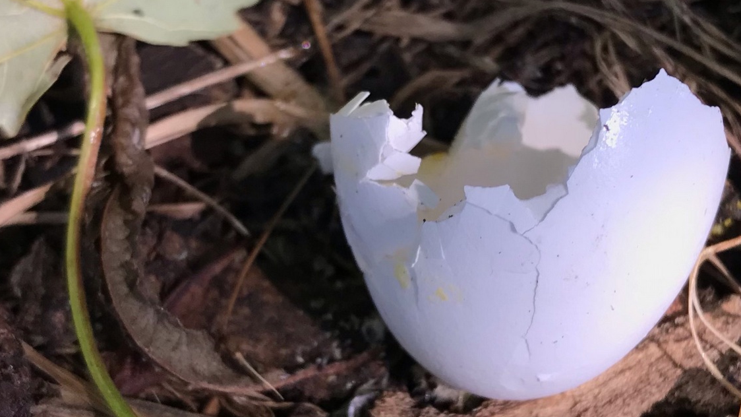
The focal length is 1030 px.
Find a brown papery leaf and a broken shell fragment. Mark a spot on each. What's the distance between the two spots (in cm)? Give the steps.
Brown papery leaf: pixel (125, 251), depth ≈ 8.5 cm
Broken shell fragment: pixel (528, 227), depth ≈ 7.0 cm
Difference in the image plane ≈ 3.3 cm
Depth difference = 8.5 - 7.0 = 1.5 cm
Total distance = √(difference in the image plane² + depth difference²) = √(3.3² + 1.5²) = 3.6 cm
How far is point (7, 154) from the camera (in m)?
0.089
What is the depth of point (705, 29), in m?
0.102
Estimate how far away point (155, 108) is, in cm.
9.4
